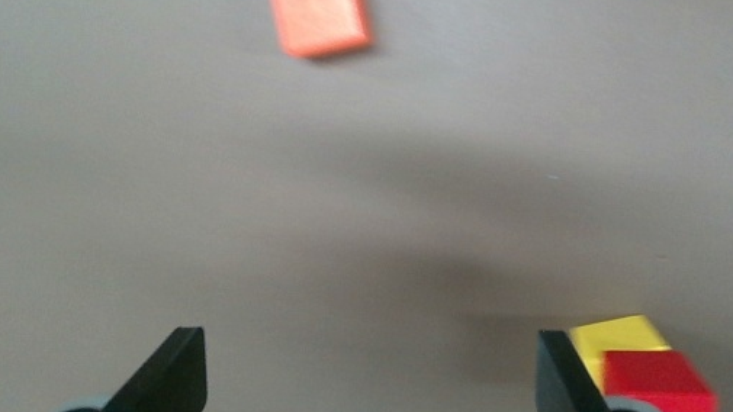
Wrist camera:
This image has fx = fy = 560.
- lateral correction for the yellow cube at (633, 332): right
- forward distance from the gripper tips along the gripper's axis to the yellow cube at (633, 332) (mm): 209
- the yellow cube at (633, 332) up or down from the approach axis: down
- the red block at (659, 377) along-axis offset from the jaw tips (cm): 15.5
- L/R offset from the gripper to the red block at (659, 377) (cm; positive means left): -15.7
